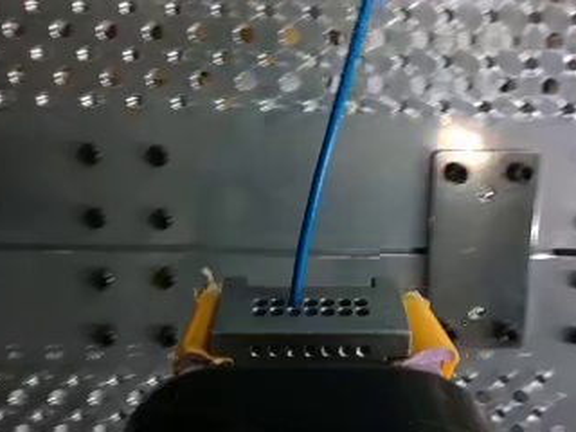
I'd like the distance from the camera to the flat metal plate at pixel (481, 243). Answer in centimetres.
26.0 cm.
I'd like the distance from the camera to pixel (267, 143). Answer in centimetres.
25.4 cm.
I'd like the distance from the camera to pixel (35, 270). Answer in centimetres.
26.5 cm.
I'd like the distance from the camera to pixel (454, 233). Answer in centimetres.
25.9 cm.
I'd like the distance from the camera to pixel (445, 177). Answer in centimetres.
25.5 cm.
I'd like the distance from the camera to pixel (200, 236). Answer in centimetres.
26.3 cm.
